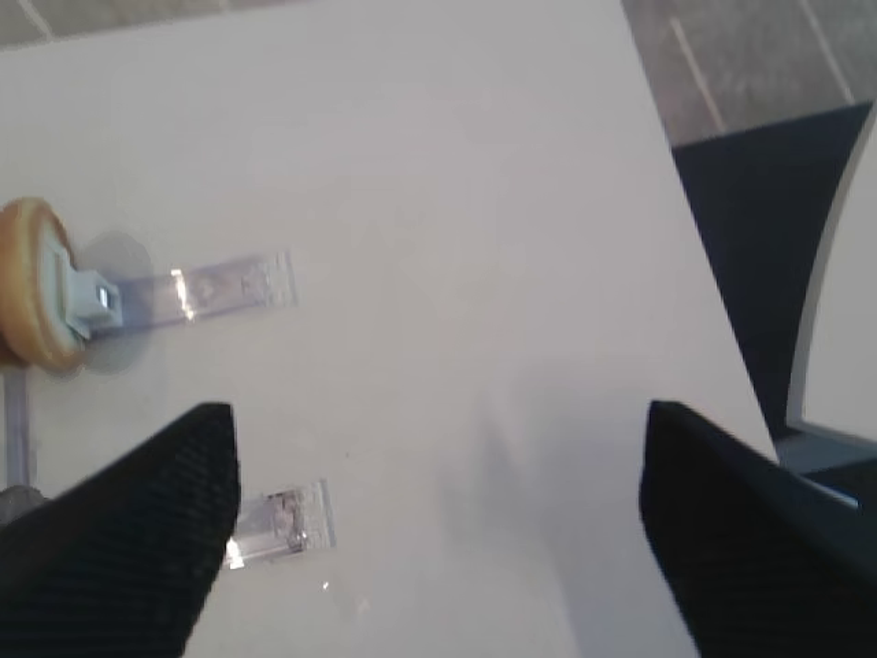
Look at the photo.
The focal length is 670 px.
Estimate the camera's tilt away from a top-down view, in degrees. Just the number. 14
